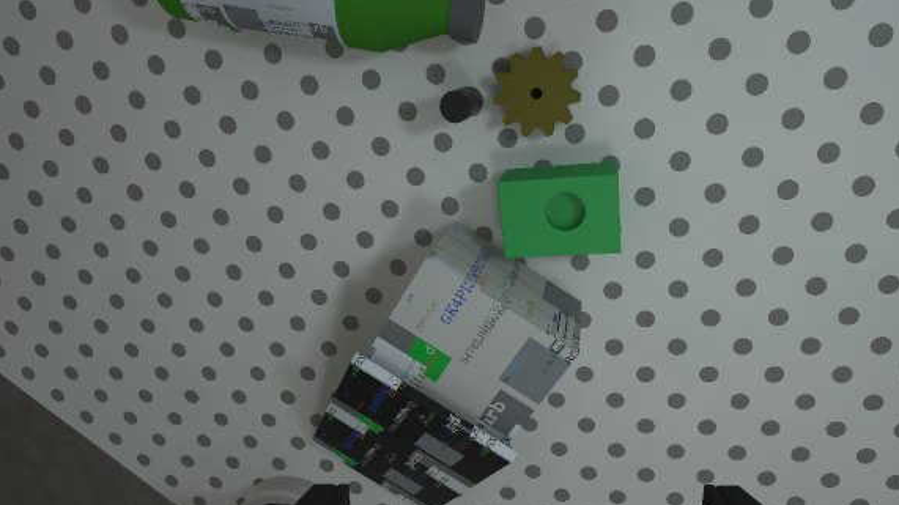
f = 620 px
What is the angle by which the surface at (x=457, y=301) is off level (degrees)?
0

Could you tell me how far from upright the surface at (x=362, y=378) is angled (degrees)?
60

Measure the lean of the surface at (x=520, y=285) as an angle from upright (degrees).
0

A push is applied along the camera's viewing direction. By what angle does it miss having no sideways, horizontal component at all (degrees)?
22

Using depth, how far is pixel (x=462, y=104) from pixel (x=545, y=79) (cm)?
5.2

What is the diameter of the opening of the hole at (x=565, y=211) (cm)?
2.3

